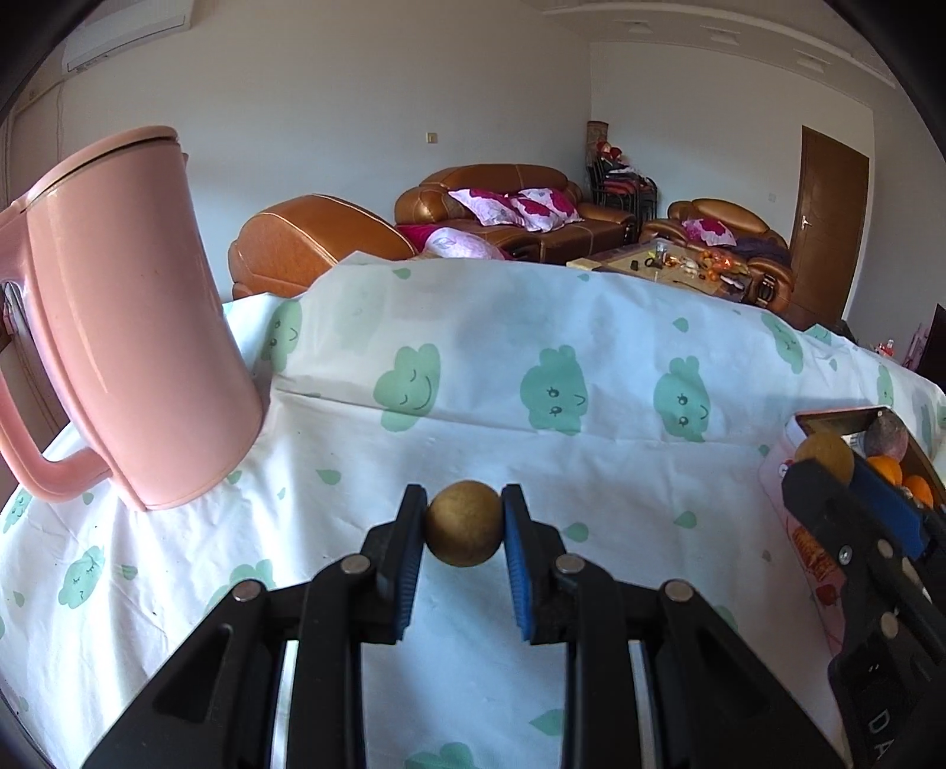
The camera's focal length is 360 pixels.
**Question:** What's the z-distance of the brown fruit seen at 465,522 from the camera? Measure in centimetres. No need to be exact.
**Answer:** about 10 centimetres

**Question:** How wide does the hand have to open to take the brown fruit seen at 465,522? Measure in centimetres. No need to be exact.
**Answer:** about 2 centimetres

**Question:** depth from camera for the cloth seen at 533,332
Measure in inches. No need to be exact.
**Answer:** about 9 inches

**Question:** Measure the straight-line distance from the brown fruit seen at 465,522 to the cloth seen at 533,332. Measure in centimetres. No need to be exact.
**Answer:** about 17 centimetres

